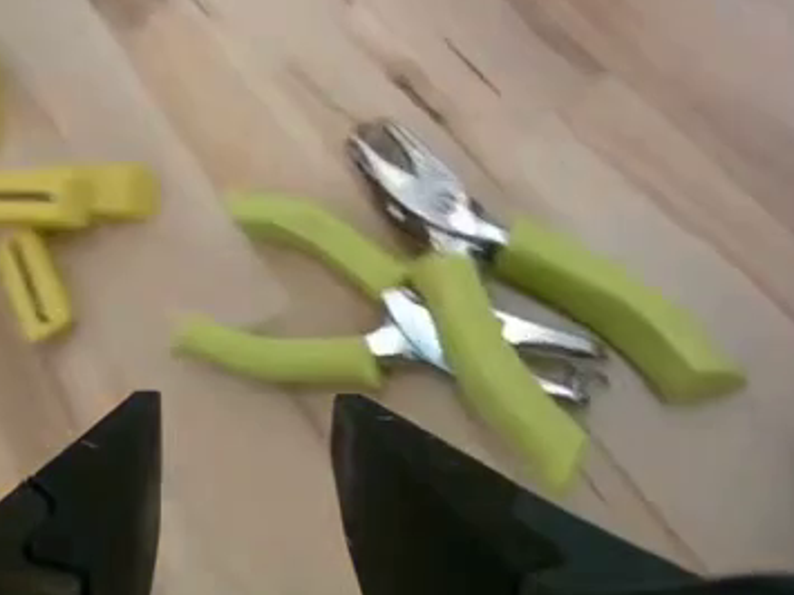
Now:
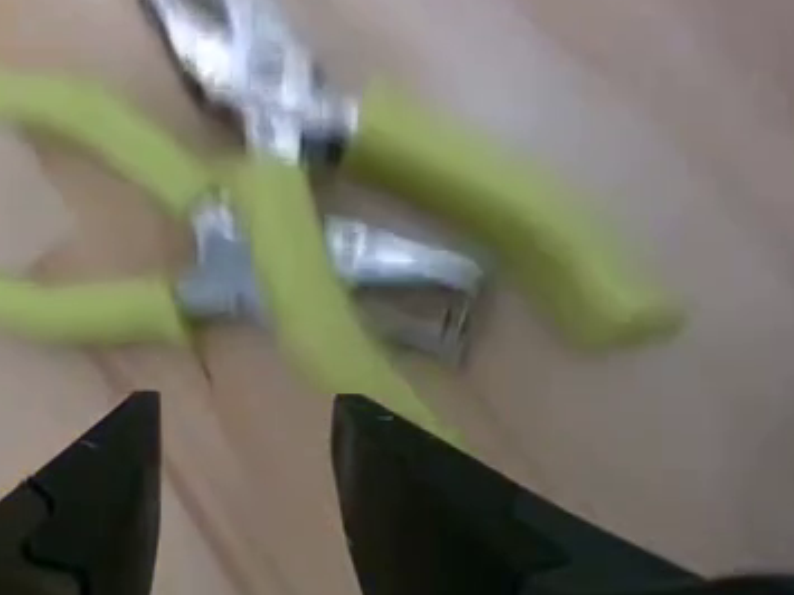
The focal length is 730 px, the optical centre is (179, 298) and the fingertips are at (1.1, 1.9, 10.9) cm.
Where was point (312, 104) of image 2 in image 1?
[473, 228]
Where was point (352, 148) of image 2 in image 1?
[505, 257]
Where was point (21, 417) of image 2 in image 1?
[232, 438]
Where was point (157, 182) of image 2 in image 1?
[358, 272]
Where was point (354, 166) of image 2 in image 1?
[504, 270]
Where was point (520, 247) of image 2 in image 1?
[621, 329]
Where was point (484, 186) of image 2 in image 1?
[598, 285]
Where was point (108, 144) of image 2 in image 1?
[329, 243]
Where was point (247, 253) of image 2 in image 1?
[433, 319]
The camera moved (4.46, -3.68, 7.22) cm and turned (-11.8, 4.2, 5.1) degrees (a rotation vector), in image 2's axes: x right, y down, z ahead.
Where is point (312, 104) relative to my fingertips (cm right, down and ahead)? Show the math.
Match in image 1: (473, 228)
Lens distortion: small
Corrected for the turn = (473, 228) rotated by (11.8, -4.2, -5.1) degrees = (410, 51)
Parallax in x = 410 − 312 = 98 px
Pixels from centre = 410 − 179 = 231 px
Depth = (focal length × move right − pixels from centre × move ahead) / parallax = (730 × 4.46 − 231 × 7.22) / 98 = (3255.8 − 1667.82) / 98 = 1587.98 / 98 = 16.2 cm
Right of the camera = (x − centre x) × depth / focal length = (312 − 179) × 16.2 / 730 = 3.0 cm
Down from the camera = (y − centre y) × depth / focal length = (104 − 298) × 16.2 / 730 = -4.3 cm
Offset = (right, down, depth) − fingertips = (3.0, -4.3, 16.2) − (1.1, 1.9, 10.9) = (1.9, -6.2, 5.3) cm
Between the fingers? no
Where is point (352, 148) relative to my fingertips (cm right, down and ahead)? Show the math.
Match in image 1: (505, 257)
Lens distortion: small
Corrected for the turn = (505, 257) rotated by (11.8, -4.2, -5.1) degrees = (442, 79)
Parallax in x = 442 − 352 = 90 px
Pixels from centre = 442 − 179 = 263 px
Depth = (focal length × move right − pixels from centre × move ahead) / parallax = (730 × 4.46 − 263 × 7.22) / 90 = (3255.8 − 1898.86) / 90 = 1356.94 / 90 = 15.1 cm
Right of the camera = (x − centre x) × depth / focal length = (352 − 179) × 15.1 / 730 = 3.6 cm
Down from the camera = (y − centre y) × depth / focal length = (148 − 298) × 15.1 / 730 = -3.1 cm
Offset = (right, down, depth) − fingertips = (3.6, -3.1, 15.1) − (1.1, 1.9, 10.9) = (2.5, -5.0, 4.2) cm
Between the fingers? no
